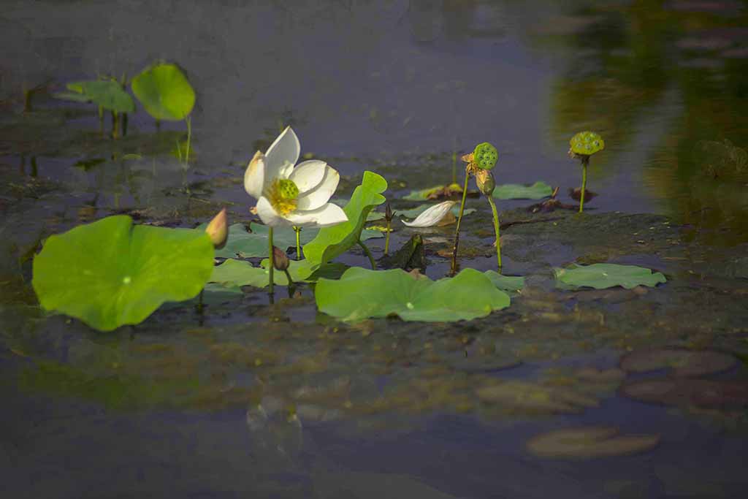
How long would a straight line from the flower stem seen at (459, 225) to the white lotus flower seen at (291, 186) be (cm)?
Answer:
Approximately 39.7 centimeters
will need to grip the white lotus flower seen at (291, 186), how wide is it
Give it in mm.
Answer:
Approximately 195 millimeters
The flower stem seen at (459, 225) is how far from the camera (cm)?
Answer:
Approximately 261.5 centimeters
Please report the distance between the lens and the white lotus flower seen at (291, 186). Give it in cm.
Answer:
Approximately 238.1 centimeters
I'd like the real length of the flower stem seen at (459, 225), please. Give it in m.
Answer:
Approximately 0.210 meters
